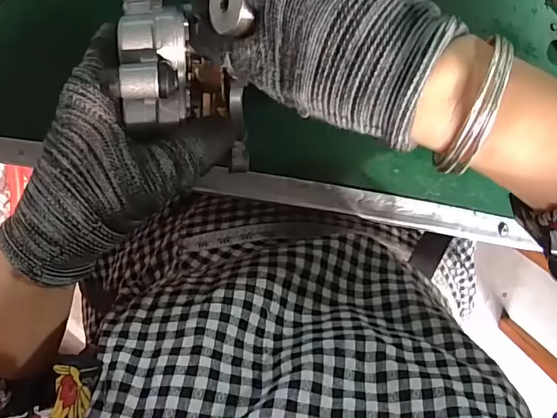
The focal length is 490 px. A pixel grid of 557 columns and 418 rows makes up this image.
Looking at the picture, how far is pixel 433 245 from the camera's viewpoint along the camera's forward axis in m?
0.38

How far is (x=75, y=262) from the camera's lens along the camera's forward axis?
0.682 ft

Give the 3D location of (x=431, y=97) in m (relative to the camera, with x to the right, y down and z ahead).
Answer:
(0.054, -0.038, 0.161)

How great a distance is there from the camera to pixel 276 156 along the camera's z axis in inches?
12.17

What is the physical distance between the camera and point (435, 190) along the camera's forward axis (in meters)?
0.33

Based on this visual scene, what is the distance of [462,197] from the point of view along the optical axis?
0.33 m

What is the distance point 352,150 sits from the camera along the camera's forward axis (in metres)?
0.32

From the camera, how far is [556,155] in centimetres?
16.0

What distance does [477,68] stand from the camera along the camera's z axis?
162mm

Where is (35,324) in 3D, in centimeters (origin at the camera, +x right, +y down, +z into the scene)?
(-12.3, 6.1, 22.6)

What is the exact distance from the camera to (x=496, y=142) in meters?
0.16
